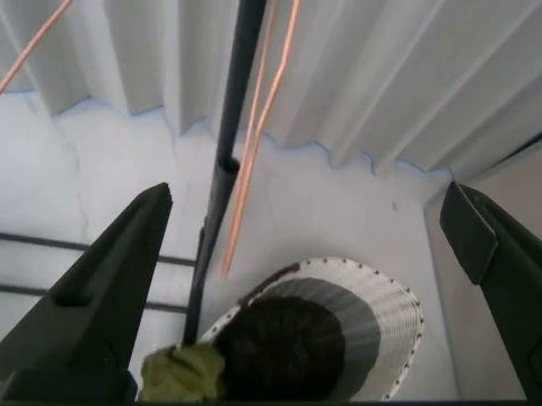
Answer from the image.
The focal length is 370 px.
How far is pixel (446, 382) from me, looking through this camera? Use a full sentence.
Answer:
Seen from the camera, pixel (446, 382) lies at a depth of 1183 millimetres.
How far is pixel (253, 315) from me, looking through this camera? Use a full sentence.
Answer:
Seen from the camera, pixel (253, 315) lies at a depth of 1060 millimetres.
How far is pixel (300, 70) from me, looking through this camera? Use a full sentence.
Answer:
Seen from the camera, pixel (300, 70) lies at a depth of 1082 millimetres.
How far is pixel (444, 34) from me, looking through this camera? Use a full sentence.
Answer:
Seen from the camera, pixel (444, 34) lies at a depth of 923 millimetres.
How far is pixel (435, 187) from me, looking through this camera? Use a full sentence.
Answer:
Seen from the camera, pixel (435, 187) lies at a depth of 1518 millimetres.
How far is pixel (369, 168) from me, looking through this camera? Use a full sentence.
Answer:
Seen from the camera, pixel (369, 168) lies at a depth of 1477 millimetres.
